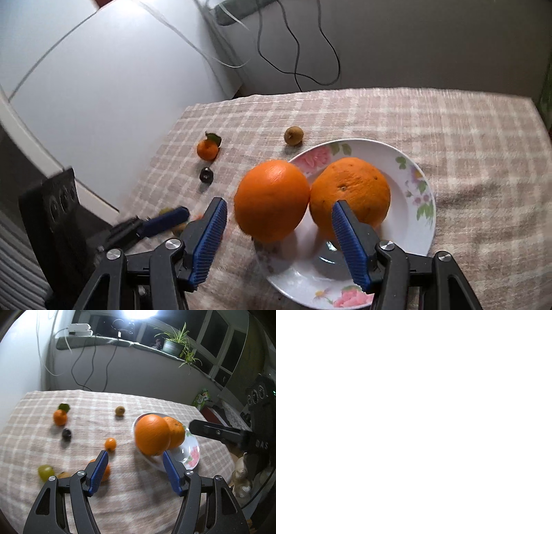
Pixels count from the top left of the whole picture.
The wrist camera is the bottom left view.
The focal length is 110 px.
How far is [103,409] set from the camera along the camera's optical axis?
290 millimetres

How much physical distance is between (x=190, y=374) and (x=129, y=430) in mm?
732

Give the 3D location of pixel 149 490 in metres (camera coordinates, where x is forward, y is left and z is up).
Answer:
(0.164, -0.024, -0.117)

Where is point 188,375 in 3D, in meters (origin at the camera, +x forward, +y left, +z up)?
(0.690, -0.403, 0.379)

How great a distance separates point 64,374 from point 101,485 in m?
0.60

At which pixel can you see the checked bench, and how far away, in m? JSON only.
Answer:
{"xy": [86, 417], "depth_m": 0.250}

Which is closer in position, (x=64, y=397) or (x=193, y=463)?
(x=193, y=463)

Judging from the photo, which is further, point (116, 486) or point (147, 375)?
point (147, 375)

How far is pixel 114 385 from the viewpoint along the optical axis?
0.63 meters

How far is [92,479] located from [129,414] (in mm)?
249

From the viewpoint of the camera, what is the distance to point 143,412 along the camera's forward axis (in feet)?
1.09

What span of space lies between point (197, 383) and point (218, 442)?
63.3 centimetres

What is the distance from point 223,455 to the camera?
29.8 centimetres

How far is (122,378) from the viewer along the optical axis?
23.68 inches

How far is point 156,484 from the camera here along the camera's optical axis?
174mm

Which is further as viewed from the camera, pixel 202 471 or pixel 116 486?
pixel 202 471

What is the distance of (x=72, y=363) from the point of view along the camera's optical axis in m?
0.43

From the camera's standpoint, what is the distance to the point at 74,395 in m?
0.29
